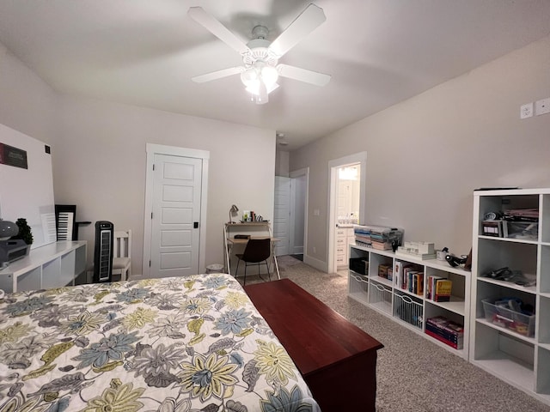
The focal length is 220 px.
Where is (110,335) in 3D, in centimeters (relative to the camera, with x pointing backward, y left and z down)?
(-98, 73, 57)

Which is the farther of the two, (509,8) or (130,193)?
(130,193)

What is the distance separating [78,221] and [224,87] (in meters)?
2.54

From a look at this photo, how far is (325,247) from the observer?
4.18m

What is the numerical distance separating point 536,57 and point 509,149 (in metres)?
0.71

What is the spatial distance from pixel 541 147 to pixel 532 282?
105 cm

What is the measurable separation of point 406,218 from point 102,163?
4.02 m

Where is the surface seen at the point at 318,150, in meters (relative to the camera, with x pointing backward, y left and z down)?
(-4.41, -0.86, -1.10)

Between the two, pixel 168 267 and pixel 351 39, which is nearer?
pixel 351 39

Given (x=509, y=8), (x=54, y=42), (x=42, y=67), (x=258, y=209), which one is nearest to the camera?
(x=509, y=8)

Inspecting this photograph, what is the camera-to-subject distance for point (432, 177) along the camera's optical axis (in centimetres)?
247

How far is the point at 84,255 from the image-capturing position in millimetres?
2725

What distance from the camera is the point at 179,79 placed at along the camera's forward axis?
2404 millimetres

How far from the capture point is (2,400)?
63 cm

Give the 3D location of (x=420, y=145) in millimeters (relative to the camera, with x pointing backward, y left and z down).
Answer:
(-2592, -1695, -705)

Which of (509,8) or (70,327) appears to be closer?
(70,327)

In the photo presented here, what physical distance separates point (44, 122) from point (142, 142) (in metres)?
0.98

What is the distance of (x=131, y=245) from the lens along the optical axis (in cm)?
314

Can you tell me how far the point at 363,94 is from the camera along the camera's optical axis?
265cm

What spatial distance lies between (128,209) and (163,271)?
1038mm

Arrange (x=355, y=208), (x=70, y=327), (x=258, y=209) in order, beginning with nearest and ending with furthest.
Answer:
(x=70, y=327) → (x=258, y=209) → (x=355, y=208)

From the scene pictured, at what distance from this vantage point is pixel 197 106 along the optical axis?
305 cm

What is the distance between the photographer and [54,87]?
8.73 ft
